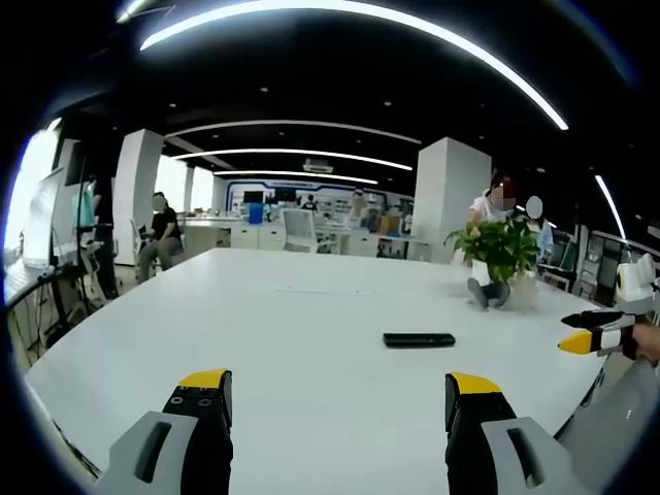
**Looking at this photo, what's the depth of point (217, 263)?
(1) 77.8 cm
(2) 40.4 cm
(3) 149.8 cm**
(1) 77.8 cm

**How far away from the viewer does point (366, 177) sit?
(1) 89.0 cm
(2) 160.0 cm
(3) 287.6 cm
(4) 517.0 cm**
(4) 517.0 cm

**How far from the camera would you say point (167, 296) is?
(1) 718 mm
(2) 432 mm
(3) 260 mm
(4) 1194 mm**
(2) 432 mm

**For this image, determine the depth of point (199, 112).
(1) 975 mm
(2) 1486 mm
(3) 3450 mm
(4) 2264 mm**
(4) 2264 mm

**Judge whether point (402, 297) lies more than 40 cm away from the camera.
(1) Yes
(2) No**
(1) Yes

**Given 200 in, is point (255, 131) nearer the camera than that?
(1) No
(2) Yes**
(2) Yes

